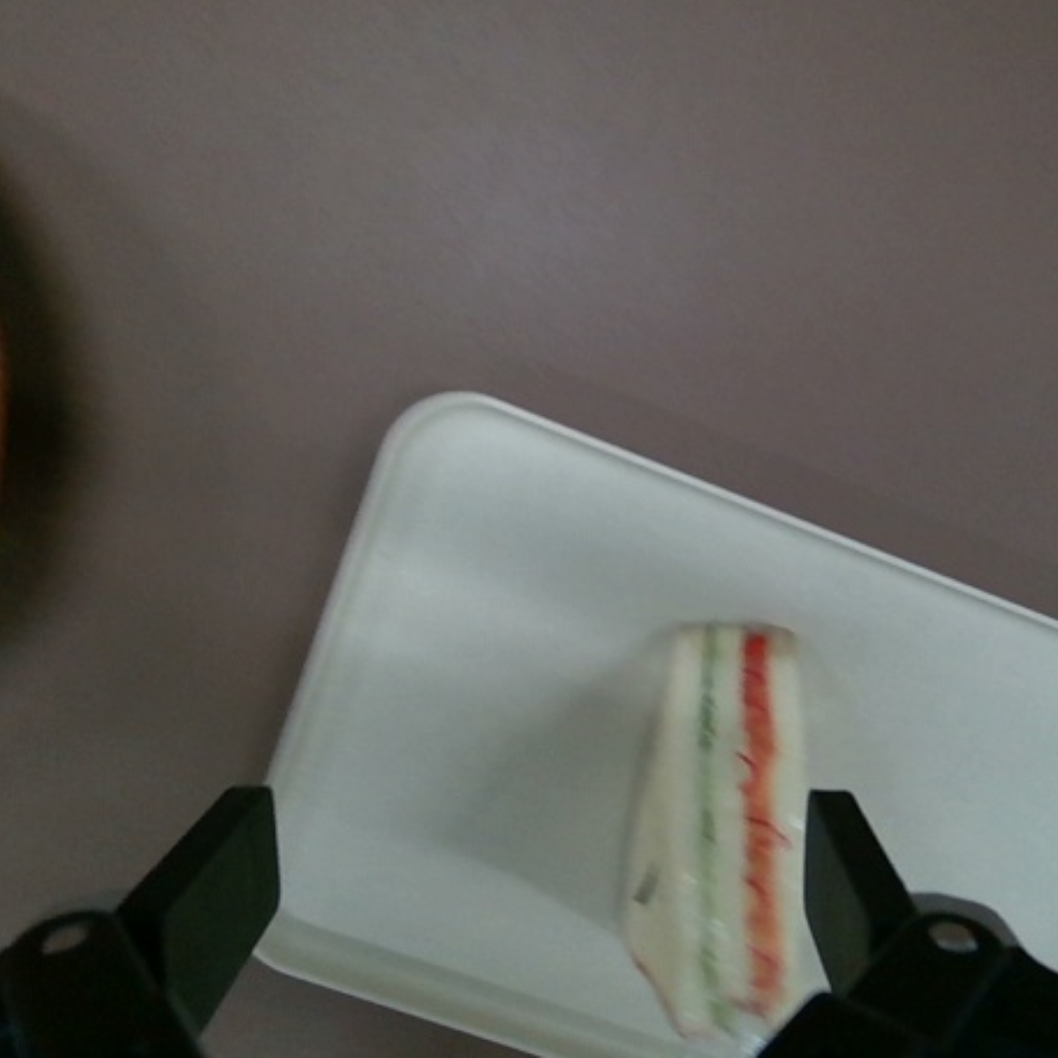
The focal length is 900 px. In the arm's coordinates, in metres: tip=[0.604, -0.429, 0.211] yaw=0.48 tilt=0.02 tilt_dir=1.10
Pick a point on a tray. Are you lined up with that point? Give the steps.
Tray: pixel (494, 572)
Going straight down, the gripper lands at: (574, 565)
Error right in the picture ~ -0.033 m
Error up in the picture ~ -0.003 m
Picture right, in the arm's axes = (cos(yaw), sin(yaw)) = (cos(0.48), sin(0.48)) = (0.887, 0.462)
Picture up, in the arm's axes = (-sin(yaw), cos(yaw)) = (-0.462, 0.887)
Move = error right * picture right + error up * picture up = -0.033 * (0.887, 0.462) + (-0.003) * (-0.462, 0.887) = (-0.028, -0.018) m
New position = tip + move = (0.604, -0.429) + (-0.028, -0.018) = (0.576, -0.447) m
Distance to move = sqrt((-0.028)**2 + (-0.018)**2) = 0.033 m
Lined up (within 0.02 m)? 0.033 >= 0.02, so no
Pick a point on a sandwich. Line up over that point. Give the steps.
Sandwich: pixel (728, 816)
Going straight down, the gripper lands at: (574, 565)
Error right in the picture ~ 0.056 m
Error up in the picture ~ -0.081 m
Picture right, in the arm's axes = (cos(yaw), sin(yaw)) = (cos(0.48), sin(0.48)) = (0.887, 0.462)
Picture up, in the arm's axes = (-sin(yaw), cos(yaw)) = (-0.462, 0.887)
Move = error right * picture right + error up * picture up = 0.056 * (0.887, 0.462) + (-0.081) * (-0.462, 0.887) = (0.087, -0.046) m
New position = tip + move = (0.604, -0.429) + (0.087, -0.046) = (0.691, -0.475) m
Distance to move = sqrt(0.087**2 + (-0.046)**2) = 0.098 m
Lined up already (within 0.02 m)? 0.098 >= 0.02, so no
